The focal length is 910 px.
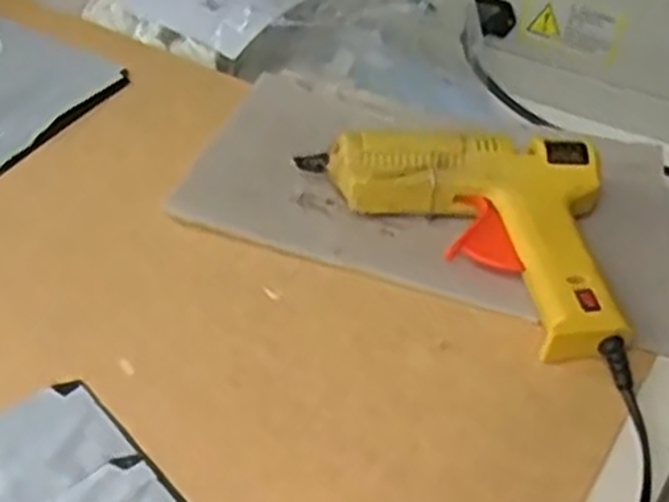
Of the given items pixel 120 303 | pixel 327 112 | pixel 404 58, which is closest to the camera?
pixel 120 303

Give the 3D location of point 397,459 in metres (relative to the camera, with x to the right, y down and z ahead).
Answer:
(0.031, 0.101, 0.444)

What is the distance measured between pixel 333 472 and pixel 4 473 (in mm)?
159

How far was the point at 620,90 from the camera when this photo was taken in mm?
742

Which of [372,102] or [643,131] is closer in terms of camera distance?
[372,102]

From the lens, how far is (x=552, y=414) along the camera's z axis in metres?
0.470

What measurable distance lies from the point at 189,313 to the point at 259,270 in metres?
0.050

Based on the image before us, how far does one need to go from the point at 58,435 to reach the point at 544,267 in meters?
0.274

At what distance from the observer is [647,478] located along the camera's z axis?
0.435 m

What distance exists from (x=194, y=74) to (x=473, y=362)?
12.96 inches

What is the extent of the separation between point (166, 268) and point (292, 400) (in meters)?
0.122

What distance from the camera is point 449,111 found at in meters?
0.814

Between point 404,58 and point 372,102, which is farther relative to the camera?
point 404,58

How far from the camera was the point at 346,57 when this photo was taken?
79.6 centimetres

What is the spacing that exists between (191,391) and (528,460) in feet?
0.568

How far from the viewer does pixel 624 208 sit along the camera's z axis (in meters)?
0.588

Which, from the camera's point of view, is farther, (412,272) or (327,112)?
(327,112)

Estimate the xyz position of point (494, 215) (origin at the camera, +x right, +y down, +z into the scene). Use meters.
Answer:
(0.093, -0.020, 0.534)

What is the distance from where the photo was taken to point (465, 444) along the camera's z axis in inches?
17.74

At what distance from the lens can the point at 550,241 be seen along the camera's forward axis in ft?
1.700

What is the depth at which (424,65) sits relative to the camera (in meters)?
0.803

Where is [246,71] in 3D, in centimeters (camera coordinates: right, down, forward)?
(-7.0, -14.2, 71.8)

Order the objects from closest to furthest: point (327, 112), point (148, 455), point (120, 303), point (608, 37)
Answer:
point (148, 455), point (120, 303), point (327, 112), point (608, 37)
